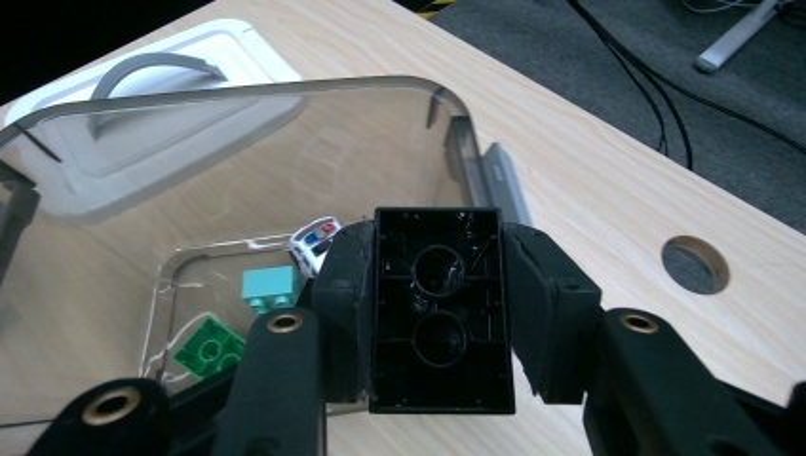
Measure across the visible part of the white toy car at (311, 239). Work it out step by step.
True size ≈ 3.8 cm
Edges: (299, 266), (323, 216)
Apparent size = √((323 - 299)² + (266 - 216)²) = 55 px
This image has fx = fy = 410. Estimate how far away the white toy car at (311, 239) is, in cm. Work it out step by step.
Depth = focal length × true size / apparent size = 410 × 3.8 / 55 = 28.3 cm
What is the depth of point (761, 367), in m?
0.275
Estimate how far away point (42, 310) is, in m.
0.268
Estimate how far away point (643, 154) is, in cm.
36.7
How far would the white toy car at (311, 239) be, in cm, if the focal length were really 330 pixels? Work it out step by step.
Depth = focal length × true size / apparent size = 330 × 3.8 / 55 = 22.8 cm
